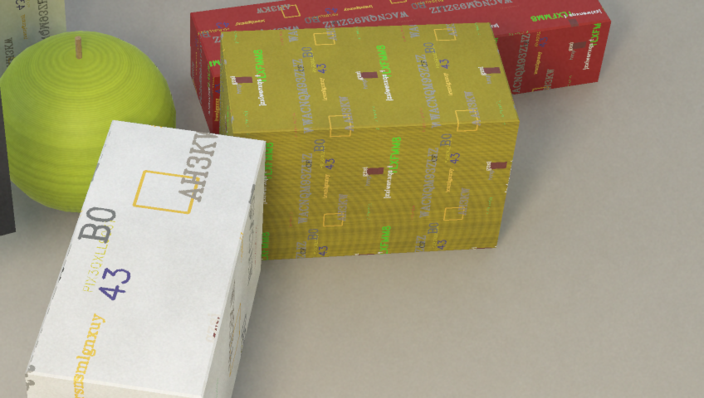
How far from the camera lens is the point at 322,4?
780 mm

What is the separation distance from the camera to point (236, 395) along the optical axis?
0.666 metres

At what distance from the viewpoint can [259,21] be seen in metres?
0.769

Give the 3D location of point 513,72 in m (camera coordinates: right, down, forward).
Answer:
(0.076, -0.060, 0.792)

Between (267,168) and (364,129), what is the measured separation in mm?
42

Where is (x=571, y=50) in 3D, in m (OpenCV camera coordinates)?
(0.103, -0.070, 0.793)

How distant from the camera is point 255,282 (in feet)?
2.285

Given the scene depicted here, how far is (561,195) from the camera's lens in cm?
75.8

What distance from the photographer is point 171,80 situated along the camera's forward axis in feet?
2.610

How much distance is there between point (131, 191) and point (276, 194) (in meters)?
0.076

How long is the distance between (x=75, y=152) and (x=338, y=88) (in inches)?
4.31

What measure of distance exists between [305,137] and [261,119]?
1.9 cm

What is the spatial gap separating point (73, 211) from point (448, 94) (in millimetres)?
165

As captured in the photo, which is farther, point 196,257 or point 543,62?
point 543,62

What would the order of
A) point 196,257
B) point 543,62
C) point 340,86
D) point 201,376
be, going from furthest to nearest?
point 543,62 → point 340,86 → point 196,257 → point 201,376

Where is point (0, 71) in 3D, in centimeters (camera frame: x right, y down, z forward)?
(-15.3, -5.6, 73.6)

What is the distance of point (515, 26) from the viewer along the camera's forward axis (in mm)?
779

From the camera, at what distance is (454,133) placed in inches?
26.69

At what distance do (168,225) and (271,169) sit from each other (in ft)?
0.228

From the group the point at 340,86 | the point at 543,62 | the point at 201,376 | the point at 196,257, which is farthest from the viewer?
the point at 543,62

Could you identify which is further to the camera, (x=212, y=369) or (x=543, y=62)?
(x=543, y=62)

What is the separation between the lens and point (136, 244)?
61.5 centimetres

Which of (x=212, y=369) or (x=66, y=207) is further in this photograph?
(x=66, y=207)
